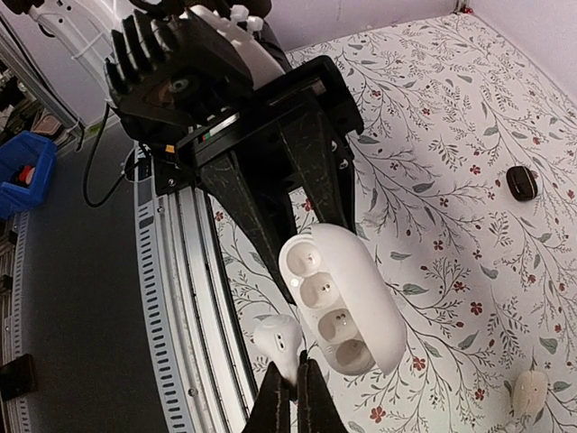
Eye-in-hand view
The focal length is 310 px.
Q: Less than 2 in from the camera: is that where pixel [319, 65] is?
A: nope
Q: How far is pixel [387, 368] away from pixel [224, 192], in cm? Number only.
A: 10.4
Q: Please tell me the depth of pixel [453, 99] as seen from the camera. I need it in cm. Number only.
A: 45.0
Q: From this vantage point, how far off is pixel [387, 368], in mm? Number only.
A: 102
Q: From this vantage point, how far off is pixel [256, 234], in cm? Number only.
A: 13.8
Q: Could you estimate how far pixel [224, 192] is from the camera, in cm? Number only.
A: 14.3
